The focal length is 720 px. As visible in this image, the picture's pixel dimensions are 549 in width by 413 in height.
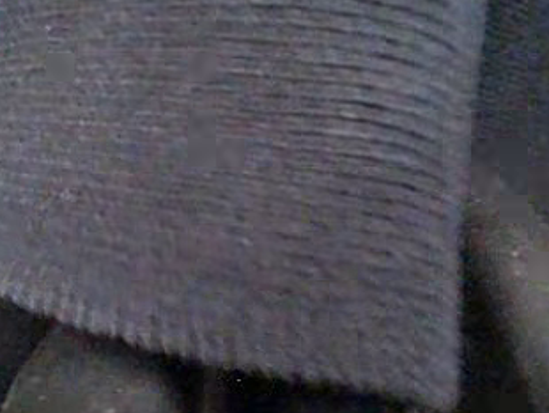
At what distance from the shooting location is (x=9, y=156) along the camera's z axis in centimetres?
6.3

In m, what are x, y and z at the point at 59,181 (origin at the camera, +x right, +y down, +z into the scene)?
(-0.019, -0.002, 0.061)

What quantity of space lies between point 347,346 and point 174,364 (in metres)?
0.015

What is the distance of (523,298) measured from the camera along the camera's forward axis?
0.208 feet

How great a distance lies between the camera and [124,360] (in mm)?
58

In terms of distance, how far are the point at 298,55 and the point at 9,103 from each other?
0.027 m

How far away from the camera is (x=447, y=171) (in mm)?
59

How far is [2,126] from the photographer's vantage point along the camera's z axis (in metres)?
0.064

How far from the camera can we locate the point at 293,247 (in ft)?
0.189

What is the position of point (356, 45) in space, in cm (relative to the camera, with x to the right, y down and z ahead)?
(0.7, -1.3, 6.1)

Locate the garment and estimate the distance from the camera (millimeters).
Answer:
(241, 109), 59 millimeters

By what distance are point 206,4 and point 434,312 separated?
0.103ft

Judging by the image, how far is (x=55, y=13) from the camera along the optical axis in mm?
65

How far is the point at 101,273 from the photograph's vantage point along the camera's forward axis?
59 mm
